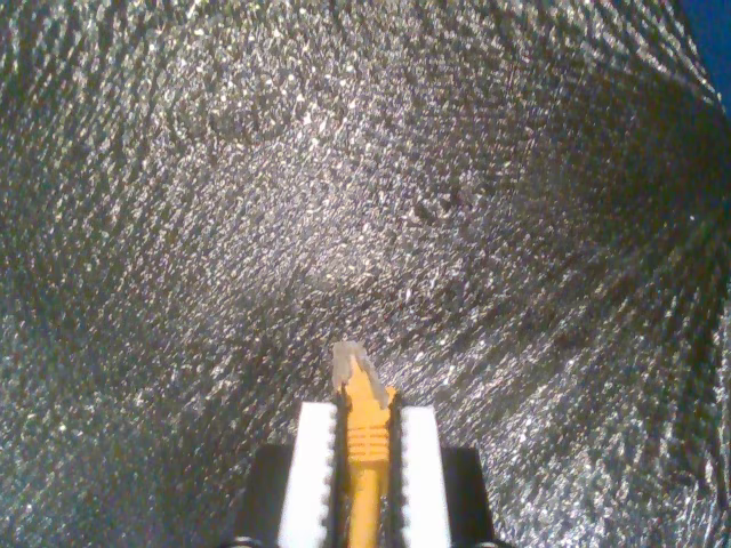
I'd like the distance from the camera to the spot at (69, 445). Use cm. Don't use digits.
thirty-four centimetres

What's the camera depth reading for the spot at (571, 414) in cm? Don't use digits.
thirty-five centimetres

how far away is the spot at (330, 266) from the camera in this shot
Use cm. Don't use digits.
thirty-six centimetres

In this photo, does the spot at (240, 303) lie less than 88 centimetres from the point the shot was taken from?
yep

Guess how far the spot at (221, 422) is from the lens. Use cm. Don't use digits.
thirty-five centimetres

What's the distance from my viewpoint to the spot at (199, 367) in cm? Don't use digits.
thirty-five centimetres

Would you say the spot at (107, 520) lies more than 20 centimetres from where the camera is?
yep

